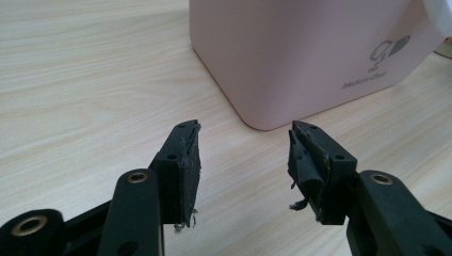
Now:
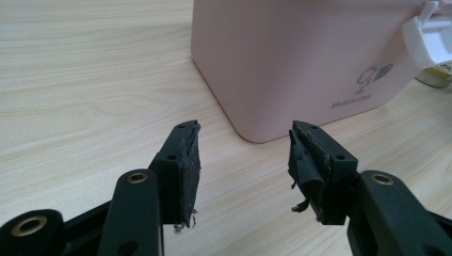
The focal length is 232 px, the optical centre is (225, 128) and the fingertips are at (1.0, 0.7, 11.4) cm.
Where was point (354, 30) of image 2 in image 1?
out of view
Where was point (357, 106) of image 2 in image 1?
[371, 84]
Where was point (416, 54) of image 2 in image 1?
[439, 21]
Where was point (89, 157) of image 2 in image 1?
[90, 155]
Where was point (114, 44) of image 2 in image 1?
[111, 37]
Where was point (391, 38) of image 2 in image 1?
[409, 6]
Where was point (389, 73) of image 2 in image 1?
[406, 45]
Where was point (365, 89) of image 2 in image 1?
[379, 65]
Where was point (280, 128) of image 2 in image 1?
[286, 116]
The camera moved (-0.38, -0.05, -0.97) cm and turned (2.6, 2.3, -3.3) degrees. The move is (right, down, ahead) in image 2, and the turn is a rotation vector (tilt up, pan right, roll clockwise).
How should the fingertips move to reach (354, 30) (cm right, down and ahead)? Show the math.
In image 1: out of view, so can't triangulate
Depth by eye ≈ 13.4 cm
Right of the camera = (x - centre x) × depth / focal length = (354 - 225) × 13.4 / 232 = 7.5 cm
Down from the camera = (y - centre y) × depth / focal length = (30 - 128) × 13.4 / 232 = -5.7 cm
From the fingertips = (right, down, depth) - fingertips = (7.5, -5.7, 13.4) - (1.0, 0.7, 11.4) = (6.5, -6.4, 2.0) cm
Between the fingers? no
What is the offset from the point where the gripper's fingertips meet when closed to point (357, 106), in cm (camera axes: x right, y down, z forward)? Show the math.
In image 1: (371, 84)
Lens distortion: small
Without the rotation = (371, 84) rotated by (-2.6, -2.3, 3.3) degrees = (359, 104)
Disparity in x = 359 - 357 = 2 px, too small to triangulate
Depth by eye ≈ 23.5 cm
Right of the camera = (x - centre x) × depth / focal length = (357 - 225) × 23.5 / 232 = 13.4 cm
Down from the camera = (y - centre y) × depth / focal length = (106 - 128) × 23.5 / 232 = -2.2 cm
From the fingertips = (right, down, depth) - fingertips = (13.4, -2.2, 23.5) - (1.0, 0.7, 11.4) = (12.4, -2.9, 12.1) cm
Between the fingers? no
